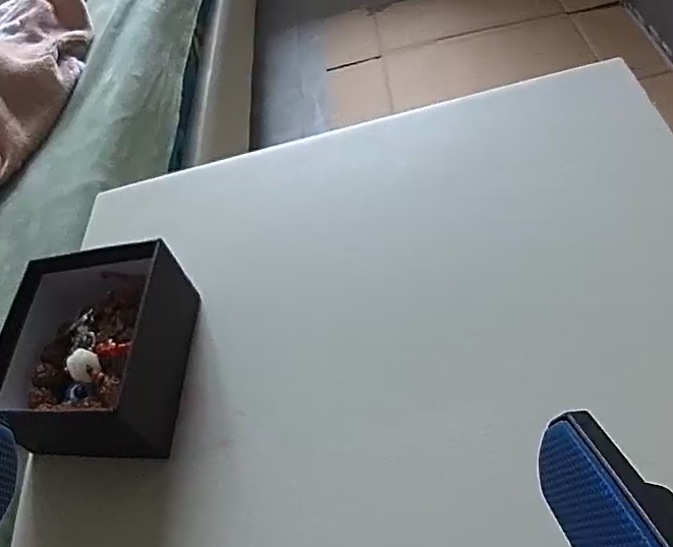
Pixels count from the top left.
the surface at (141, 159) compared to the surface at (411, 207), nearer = surface at (411, 207)
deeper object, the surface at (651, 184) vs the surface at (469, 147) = surface at (469, 147)
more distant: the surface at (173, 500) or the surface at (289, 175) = surface at (289, 175)
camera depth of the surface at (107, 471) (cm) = 33
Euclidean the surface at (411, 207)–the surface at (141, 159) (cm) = 33
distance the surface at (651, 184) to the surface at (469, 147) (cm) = 13
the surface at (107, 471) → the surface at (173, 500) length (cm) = 5
